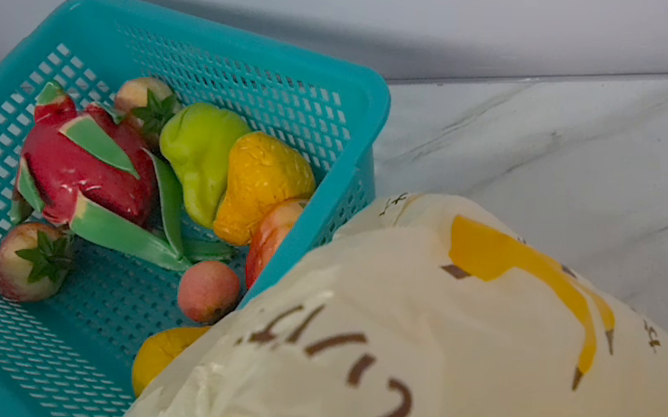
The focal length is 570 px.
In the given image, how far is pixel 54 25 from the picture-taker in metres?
0.52

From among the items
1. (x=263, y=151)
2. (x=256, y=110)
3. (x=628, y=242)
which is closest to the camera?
(x=628, y=242)

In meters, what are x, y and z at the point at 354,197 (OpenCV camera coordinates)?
(0.016, -0.006, 0.357)

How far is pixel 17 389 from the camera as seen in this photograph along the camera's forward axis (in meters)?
0.34

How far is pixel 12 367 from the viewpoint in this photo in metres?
0.37

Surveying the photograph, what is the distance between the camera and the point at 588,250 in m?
0.35

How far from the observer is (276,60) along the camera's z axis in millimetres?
395

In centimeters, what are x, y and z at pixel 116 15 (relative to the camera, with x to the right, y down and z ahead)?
(-17.2, -14.7, 50.9)

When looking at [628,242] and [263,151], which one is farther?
[263,151]

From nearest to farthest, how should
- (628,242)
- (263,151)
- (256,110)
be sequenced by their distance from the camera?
(628,242) < (263,151) < (256,110)

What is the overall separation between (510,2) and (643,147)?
138 millimetres

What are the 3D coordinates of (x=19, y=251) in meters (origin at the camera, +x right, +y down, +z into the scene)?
(-0.229, 0.031, 0.471)

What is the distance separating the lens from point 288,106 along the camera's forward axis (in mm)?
422

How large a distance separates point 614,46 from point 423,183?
175 millimetres

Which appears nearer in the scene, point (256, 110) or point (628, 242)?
point (628, 242)

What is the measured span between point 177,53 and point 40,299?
21.1 centimetres

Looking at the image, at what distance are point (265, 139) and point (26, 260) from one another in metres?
0.21

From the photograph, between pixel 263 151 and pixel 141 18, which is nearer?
pixel 263 151

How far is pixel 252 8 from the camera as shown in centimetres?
50.5

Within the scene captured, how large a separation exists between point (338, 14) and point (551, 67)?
0.584 feet

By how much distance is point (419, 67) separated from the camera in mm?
492

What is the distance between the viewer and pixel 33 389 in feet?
1.16

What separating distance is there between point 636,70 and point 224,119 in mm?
319
